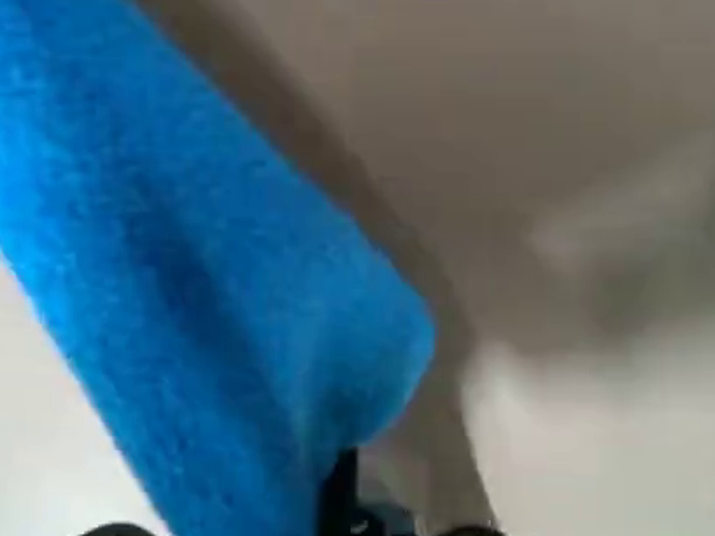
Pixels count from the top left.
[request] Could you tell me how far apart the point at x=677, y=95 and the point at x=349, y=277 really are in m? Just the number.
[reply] 0.055
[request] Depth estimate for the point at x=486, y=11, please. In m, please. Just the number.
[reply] 0.087
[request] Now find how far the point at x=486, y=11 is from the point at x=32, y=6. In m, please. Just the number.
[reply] 0.059
